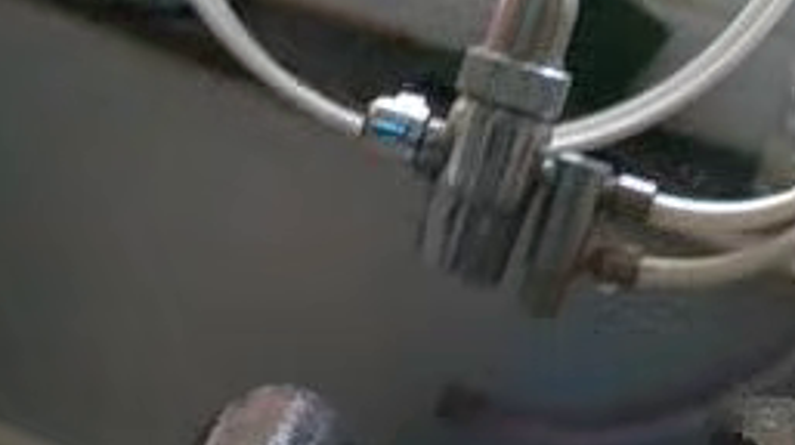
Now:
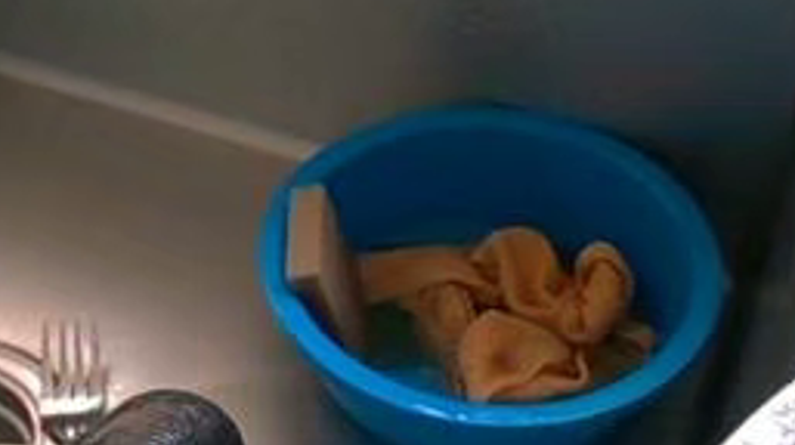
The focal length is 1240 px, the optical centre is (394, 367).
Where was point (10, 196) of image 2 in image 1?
out of view
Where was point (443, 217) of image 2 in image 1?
out of view
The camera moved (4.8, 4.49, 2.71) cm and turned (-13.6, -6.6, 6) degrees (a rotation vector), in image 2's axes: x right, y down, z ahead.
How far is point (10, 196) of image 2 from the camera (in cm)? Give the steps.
Same point in image 1: out of view, so can't triangulate
Estimated depth ≈ 55.0 cm
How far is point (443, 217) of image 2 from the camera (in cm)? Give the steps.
Same point in image 1: out of view, so can't triangulate
Estimated depth ≈ 50.9 cm
